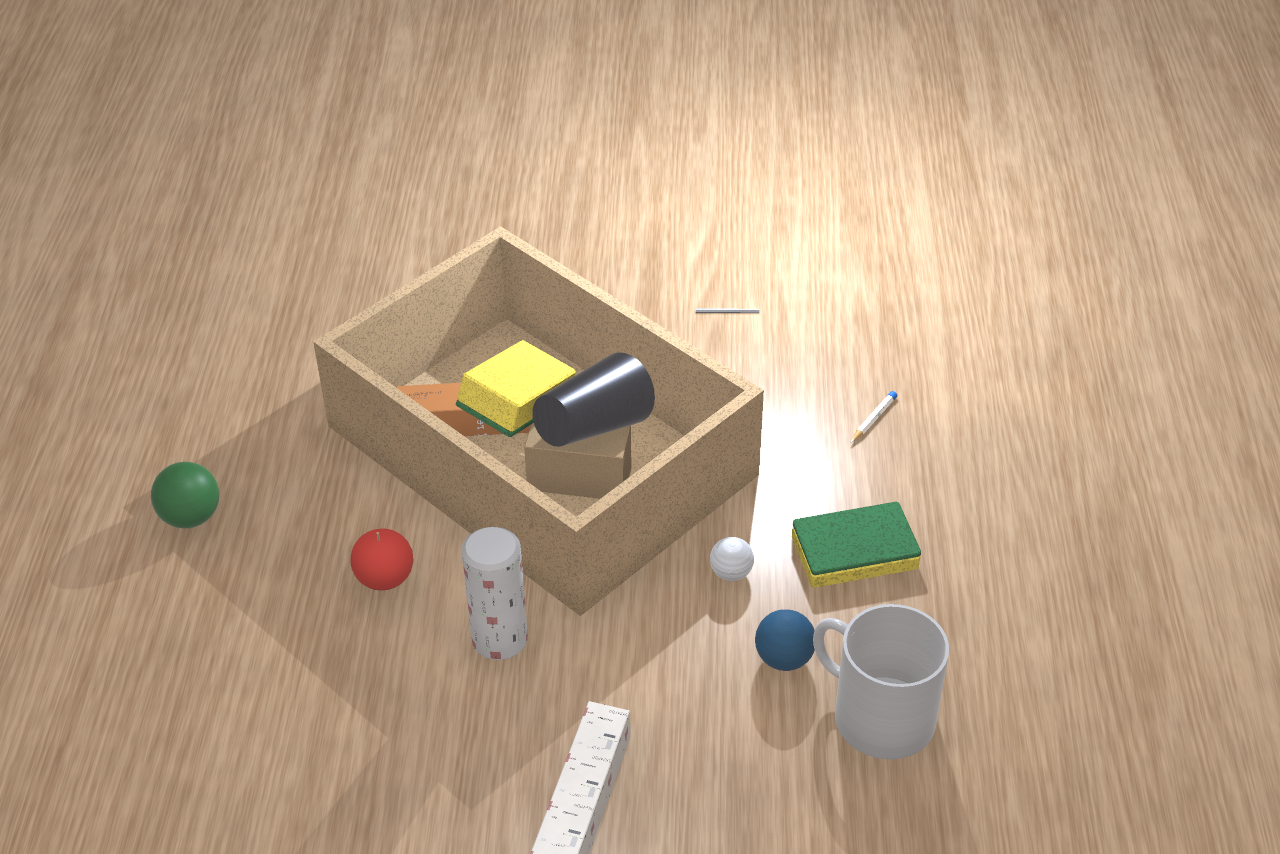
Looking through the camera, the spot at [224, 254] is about 7.0 feet away.
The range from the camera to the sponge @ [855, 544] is 5.8 feet.
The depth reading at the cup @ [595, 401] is 5.8 feet.
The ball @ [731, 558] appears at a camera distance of 5.7 feet.
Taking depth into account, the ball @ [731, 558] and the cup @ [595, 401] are 0.7 feet apart.
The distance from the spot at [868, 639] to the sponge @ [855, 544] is 0.5 feet.
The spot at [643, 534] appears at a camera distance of 5.7 feet.
